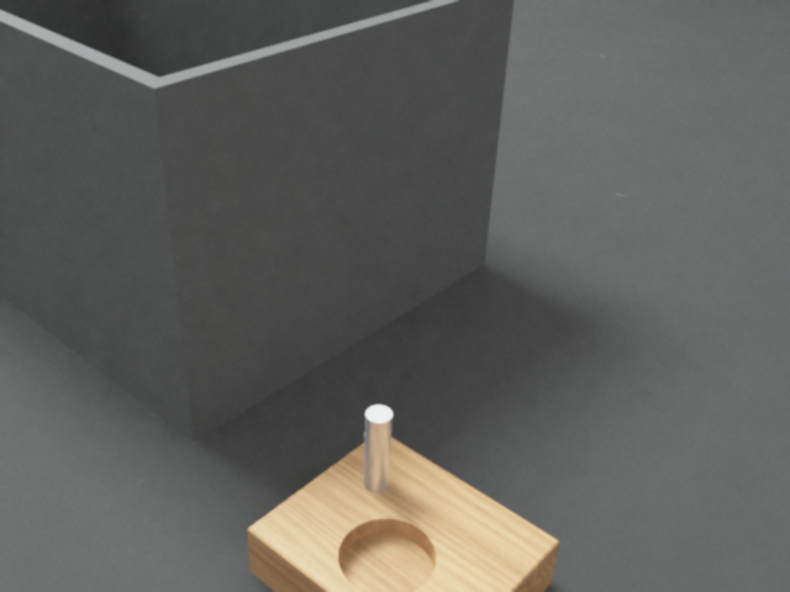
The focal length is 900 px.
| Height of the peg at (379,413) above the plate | 27 mm |
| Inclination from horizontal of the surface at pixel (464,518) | 0 deg |
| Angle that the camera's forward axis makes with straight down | 57 deg |
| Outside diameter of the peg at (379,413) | 8 mm |
